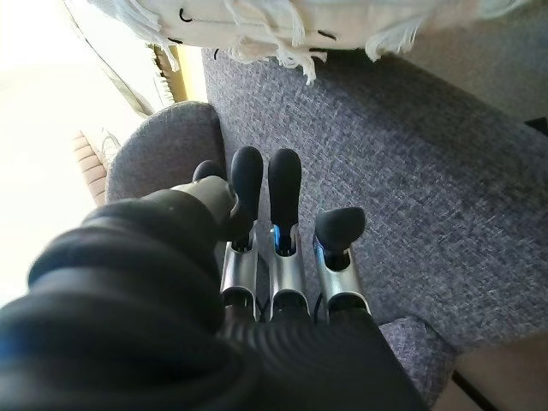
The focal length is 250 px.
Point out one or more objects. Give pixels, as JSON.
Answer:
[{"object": "sofa seat", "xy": [412, 171]}]

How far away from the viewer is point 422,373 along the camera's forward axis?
282 millimetres

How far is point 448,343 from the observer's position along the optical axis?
27.6 cm

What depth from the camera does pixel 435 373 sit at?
281mm
